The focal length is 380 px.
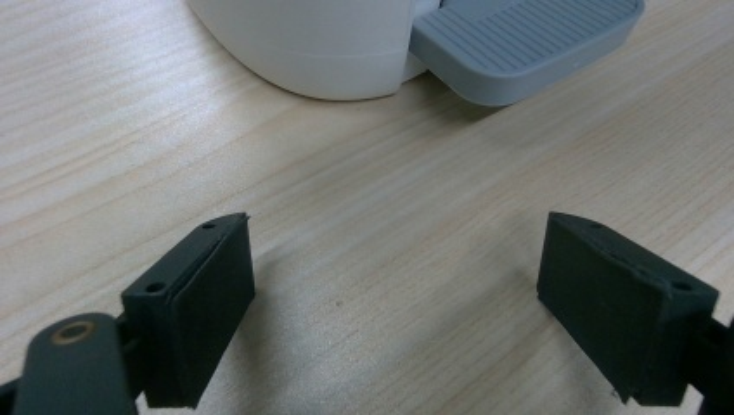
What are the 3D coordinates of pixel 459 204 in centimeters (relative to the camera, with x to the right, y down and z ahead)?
(3.0, -0.1, 12.1)

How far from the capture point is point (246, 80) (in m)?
0.147

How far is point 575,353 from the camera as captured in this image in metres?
0.099

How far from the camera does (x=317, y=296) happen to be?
0.345ft

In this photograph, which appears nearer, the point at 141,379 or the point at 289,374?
the point at 141,379

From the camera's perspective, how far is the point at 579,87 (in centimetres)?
15.0

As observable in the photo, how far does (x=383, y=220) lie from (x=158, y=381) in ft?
0.238

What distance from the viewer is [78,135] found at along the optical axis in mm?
132

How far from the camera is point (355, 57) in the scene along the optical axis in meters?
0.120

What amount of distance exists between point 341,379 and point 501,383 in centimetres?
4.1

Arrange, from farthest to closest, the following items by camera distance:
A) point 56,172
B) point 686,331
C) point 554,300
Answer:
1. point 56,172
2. point 554,300
3. point 686,331

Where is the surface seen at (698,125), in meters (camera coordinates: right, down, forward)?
(0.125, -0.031, 0.141)

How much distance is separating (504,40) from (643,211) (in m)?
0.071

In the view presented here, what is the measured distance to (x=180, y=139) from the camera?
132 millimetres

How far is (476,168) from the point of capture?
0.421 ft

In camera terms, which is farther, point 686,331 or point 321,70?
point 321,70

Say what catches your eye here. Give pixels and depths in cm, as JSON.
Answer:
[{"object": "pedal", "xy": [528, 44], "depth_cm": 11.0}]
